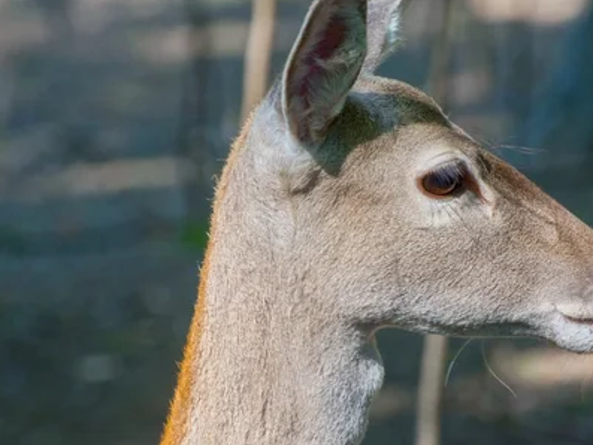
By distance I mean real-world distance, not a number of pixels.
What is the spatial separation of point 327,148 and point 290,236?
0.74 ft

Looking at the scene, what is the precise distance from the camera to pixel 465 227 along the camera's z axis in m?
6.87

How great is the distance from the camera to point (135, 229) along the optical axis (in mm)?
24687

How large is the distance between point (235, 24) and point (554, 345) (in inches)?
1336

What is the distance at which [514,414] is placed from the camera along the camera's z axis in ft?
58.8

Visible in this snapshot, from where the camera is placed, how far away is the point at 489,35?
117 feet

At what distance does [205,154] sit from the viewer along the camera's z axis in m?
25.0

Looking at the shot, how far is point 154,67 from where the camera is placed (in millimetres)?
37367

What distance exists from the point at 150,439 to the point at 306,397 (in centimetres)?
1044

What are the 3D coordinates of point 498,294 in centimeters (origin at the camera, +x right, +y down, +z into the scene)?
(48, 17, 693)

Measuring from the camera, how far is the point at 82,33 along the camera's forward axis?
4099 centimetres

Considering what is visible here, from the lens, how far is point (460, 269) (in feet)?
22.6

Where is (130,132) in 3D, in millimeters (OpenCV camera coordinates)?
(-1785, -973, 31124)

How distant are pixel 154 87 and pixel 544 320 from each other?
2879cm

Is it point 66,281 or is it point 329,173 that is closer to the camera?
point 329,173

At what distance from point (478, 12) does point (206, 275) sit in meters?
27.4

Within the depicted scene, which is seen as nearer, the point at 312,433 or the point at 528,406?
the point at 312,433

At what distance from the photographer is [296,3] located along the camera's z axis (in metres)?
42.7

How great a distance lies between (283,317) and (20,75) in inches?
1167

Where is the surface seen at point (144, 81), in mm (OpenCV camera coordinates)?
(-1903, -1763, 36117)

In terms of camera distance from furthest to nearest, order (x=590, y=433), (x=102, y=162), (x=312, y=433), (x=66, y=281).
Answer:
1. (x=102, y=162)
2. (x=66, y=281)
3. (x=590, y=433)
4. (x=312, y=433)

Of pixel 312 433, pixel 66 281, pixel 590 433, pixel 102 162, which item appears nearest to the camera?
pixel 312 433

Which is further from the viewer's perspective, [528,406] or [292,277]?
[528,406]
